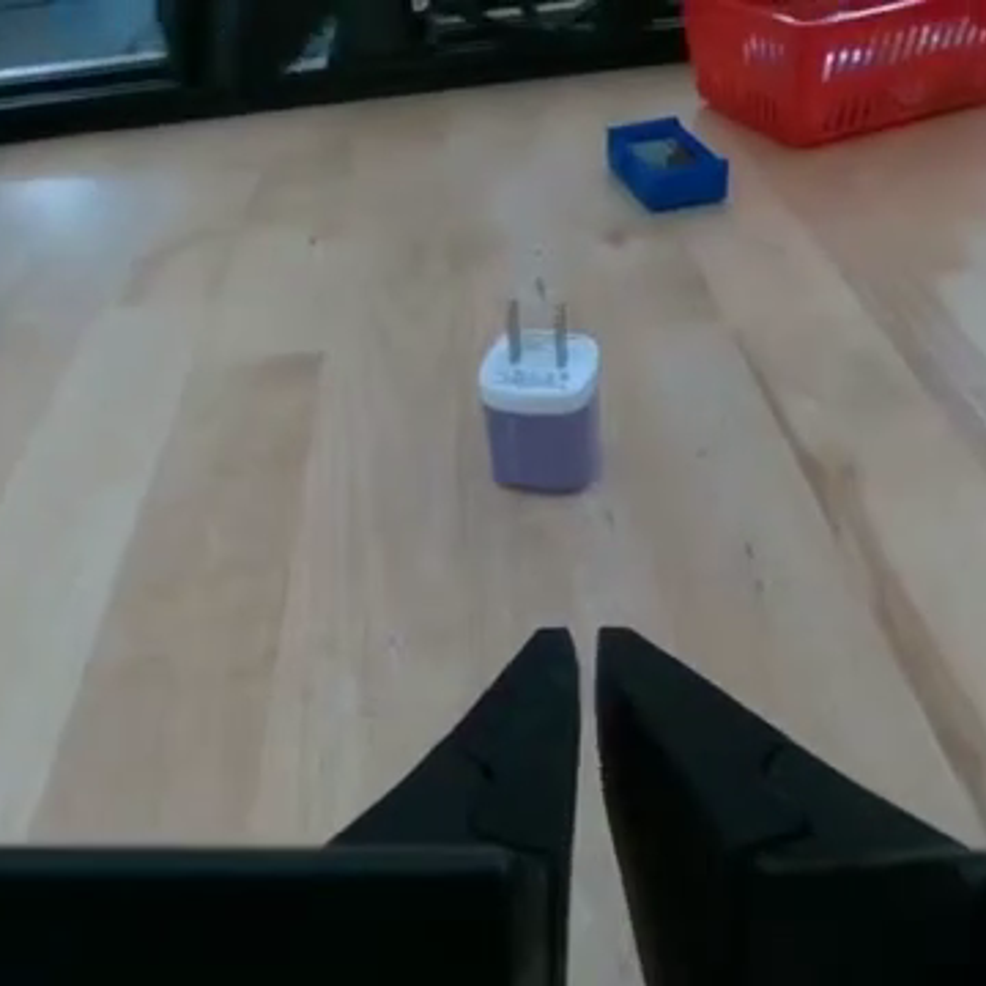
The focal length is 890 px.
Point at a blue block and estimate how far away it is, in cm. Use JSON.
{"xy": [666, 165], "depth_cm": 37.4}
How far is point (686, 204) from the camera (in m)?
0.372
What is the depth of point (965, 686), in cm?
18.6
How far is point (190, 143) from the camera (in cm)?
49.5
